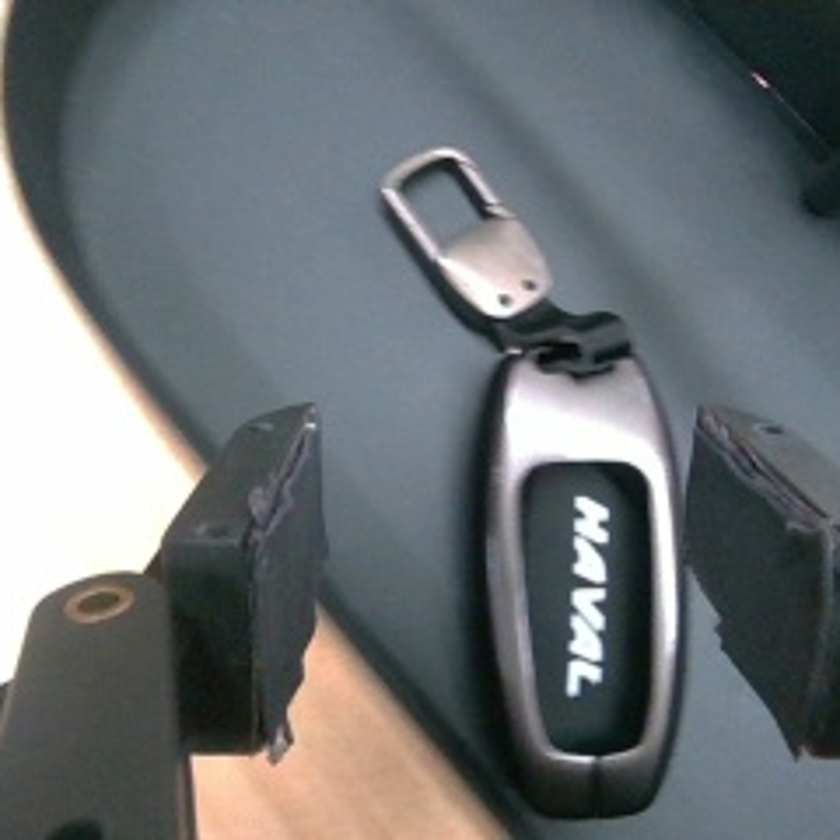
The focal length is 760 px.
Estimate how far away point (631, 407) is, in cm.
15.1
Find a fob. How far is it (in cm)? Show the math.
Pixel: (586, 579)
Endpoints: (484, 493), (668, 450)
Size in pixels = sqrt((668 - 484)**2 + (493 - 450)**2) = 189 px
Actual size ~ 3.6 cm
Depth = focal length * actual size / size in pixels = 760 * 3.6 / 189 = 14.5 cm
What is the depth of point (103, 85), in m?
0.173
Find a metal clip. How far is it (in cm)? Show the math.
Pixel: (488, 267)
Endpoints: (407, 162), (528, 307)
Size in pixels = sqrt((528 - 407)**2 + (307 - 162)**2) = 189 px
Actual size ~ 4.4 cm
Depth = focal length * actual size / size in pixels = 760 * 4.4 / 189 = 17.7 cm
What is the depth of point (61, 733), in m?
0.052
